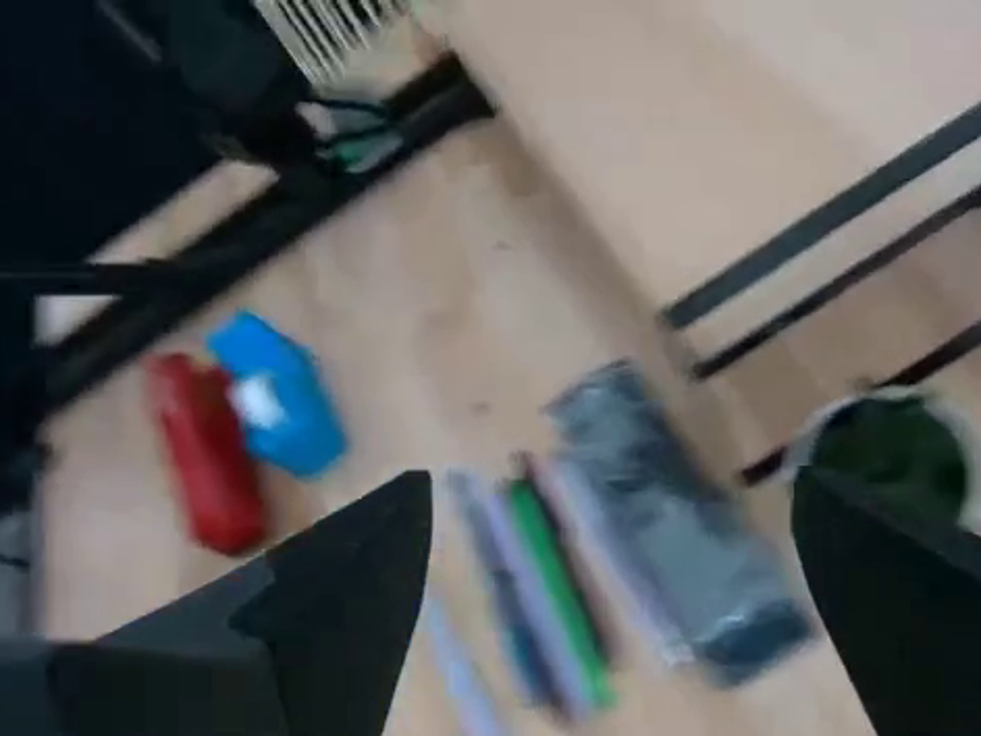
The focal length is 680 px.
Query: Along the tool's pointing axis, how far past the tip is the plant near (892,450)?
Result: Roughly 148 mm ahead of the tips.
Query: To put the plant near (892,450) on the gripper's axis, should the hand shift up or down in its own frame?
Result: Go down.
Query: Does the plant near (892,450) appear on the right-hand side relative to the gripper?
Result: Yes
